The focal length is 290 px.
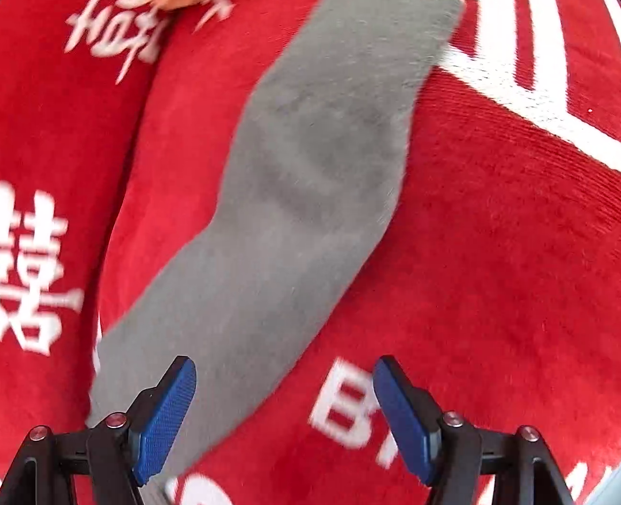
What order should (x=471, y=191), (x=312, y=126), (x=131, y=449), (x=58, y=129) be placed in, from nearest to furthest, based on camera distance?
1. (x=131, y=449)
2. (x=471, y=191)
3. (x=312, y=126)
4. (x=58, y=129)

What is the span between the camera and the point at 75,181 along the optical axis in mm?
229

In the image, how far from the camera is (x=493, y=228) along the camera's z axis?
0.094 meters

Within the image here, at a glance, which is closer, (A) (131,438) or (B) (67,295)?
(A) (131,438)

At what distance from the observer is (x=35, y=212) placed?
0.205 m

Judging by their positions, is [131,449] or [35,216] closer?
[131,449]

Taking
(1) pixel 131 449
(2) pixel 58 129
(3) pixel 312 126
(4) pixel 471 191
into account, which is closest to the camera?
(1) pixel 131 449

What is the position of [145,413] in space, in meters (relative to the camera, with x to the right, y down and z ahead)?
(-0.048, 0.046, 0.067)

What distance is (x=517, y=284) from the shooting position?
0.088 meters

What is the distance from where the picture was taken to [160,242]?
0.204 meters

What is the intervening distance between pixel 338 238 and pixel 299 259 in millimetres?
21

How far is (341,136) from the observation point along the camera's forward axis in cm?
12.3

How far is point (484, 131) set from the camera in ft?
0.305

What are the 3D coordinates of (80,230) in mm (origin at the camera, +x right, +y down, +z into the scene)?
(-244, -31, 246)

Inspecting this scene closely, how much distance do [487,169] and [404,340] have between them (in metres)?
0.074

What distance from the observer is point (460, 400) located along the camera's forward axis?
0.303ft

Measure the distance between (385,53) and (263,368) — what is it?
16.1 cm

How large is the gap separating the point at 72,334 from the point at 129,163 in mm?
221

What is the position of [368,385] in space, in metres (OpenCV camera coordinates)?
(0.025, 0.055, 0.112)

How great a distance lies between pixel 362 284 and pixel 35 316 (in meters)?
0.345

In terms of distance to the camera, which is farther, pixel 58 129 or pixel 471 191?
pixel 58 129

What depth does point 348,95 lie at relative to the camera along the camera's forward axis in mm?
119

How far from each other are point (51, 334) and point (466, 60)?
0.426 metres
